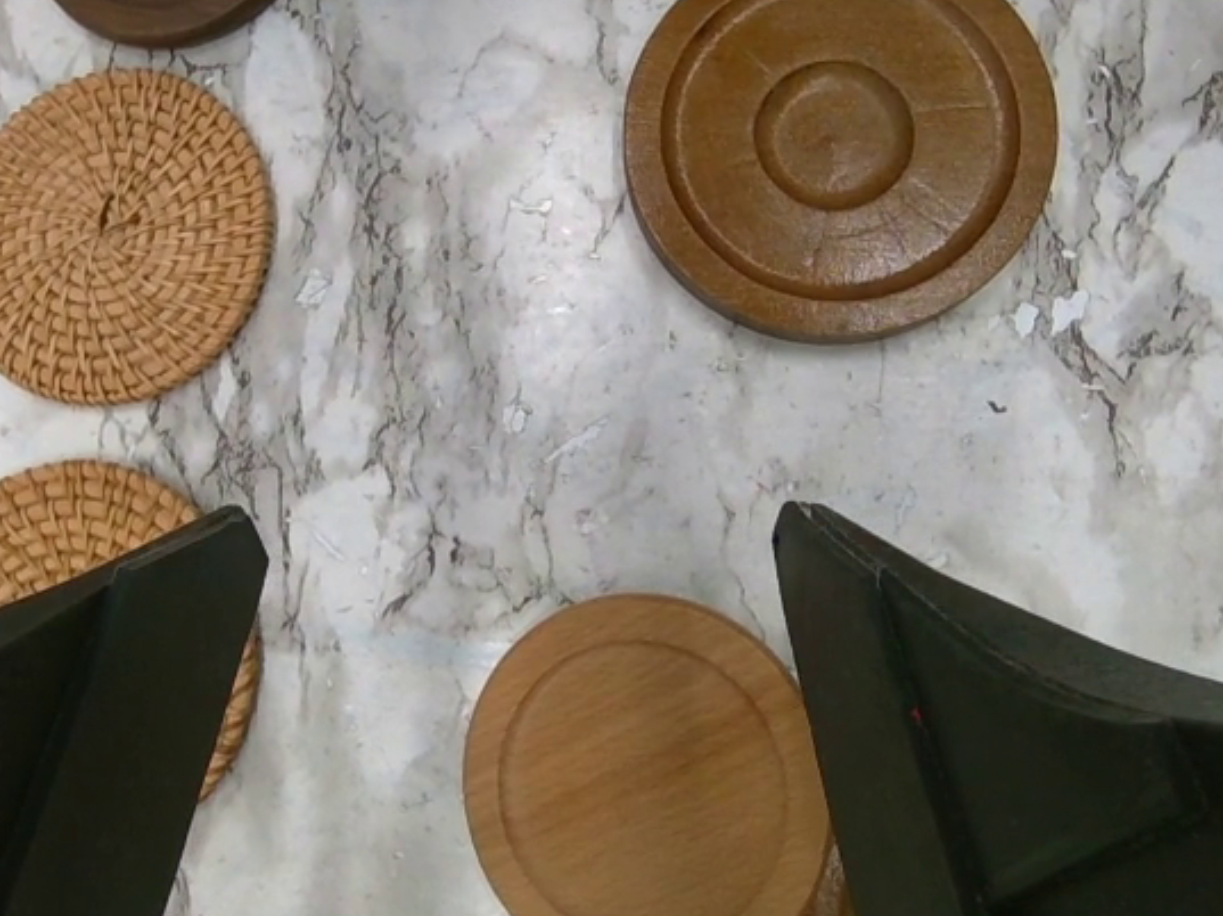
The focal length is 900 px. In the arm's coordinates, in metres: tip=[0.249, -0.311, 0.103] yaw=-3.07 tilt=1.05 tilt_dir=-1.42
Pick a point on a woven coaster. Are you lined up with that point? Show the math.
Woven coaster: pixel (112, 238)
Spot straight below the gripper: (576, 540)
Error right in the image ≈ -0.131 m
Error up in the image ≈ 0.086 m
Image right, in the arm's axes = (cos(yaw), sin(yaw)) = (cos(-3.07), sin(-3.07)) = (-0.997, -0.072)
Image up, in the arm's axes = (-sin(yaw), cos(yaw)) = (0.072, -0.997)
Move = error right * image right + error up * image up = -0.131 * (-0.997, -0.072) + 0.086 * (0.072, -0.997) = (0.137, -0.076) m
Goal = tip + move = (0.249, -0.311) + (0.137, -0.076) = (0.386, -0.387) m
Length of the move = sqrt(0.137^2 + (-0.076)^2) = 0.157 m
Lined up (within 0.02 m)? 0.157 >= 0.02, so no
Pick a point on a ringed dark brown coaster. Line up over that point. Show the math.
Ringed dark brown coaster: pixel (841, 108)
Spot straight below the gripper: (576, 540)
Error right in the image ≈ 0.072 m
Error up in the image ≈ 0.112 m
Image right, in the arm's axes = (cos(yaw), sin(yaw)) = (cos(-3.07), sin(-3.07)) = (-0.997, -0.072)
Image up, in the arm's axes = (-sin(yaw), cos(yaw)) = (0.072, -0.997)
Move = error right * image right + error up * image up = 0.072 * (-0.997, -0.072) + 0.112 * (0.072, -0.997) = (-0.064, -0.117) m
Goal = tip + move = (0.249, -0.311) + (-0.064, -0.117) = (0.185, -0.428) m
Length of the move = sqrt((-0.064)^2 + (-0.117)^2) = 0.133 m
Lined up before the move (within 0.02 m)? 0.133 >= 0.02, so no
